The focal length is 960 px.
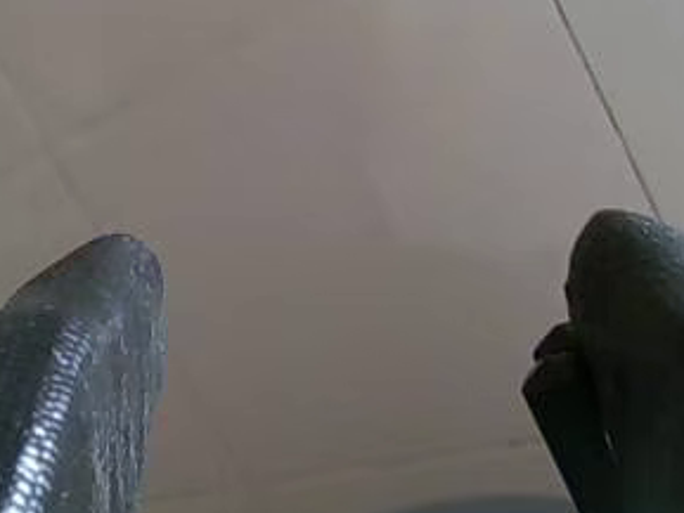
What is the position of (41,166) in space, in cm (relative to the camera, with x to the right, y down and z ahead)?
(-15.7, -4.7, 48.9)

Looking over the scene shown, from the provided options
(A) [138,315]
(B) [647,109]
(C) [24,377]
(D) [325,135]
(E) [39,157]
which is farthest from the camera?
(E) [39,157]

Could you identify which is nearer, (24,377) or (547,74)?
(24,377)

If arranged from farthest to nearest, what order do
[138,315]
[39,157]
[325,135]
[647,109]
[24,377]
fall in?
[39,157]
[325,135]
[647,109]
[138,315]
[24,377]

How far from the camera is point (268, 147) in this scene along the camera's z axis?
0.414 metres

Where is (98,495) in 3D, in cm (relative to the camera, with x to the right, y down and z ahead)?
(-1.8, 1.8, 7.3)

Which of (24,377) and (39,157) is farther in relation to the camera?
(39,157)

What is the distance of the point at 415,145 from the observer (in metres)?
0.379

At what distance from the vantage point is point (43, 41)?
1.462ft

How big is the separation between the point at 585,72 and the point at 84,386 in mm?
291

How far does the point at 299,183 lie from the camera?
0.416 m

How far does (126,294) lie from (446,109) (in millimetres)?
291

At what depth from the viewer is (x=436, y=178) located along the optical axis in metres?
0.382

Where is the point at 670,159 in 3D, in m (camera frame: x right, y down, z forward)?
(0.112, -0.034, 0.336)

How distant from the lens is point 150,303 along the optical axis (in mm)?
97

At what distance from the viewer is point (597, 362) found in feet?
0.314

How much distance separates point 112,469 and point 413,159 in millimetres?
315

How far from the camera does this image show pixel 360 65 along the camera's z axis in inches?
14.66

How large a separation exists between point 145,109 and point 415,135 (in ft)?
0.442

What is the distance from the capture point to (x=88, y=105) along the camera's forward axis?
45.2 centimetres

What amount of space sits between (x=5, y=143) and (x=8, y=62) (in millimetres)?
48

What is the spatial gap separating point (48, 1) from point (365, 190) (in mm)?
174

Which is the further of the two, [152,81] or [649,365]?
[152,81]
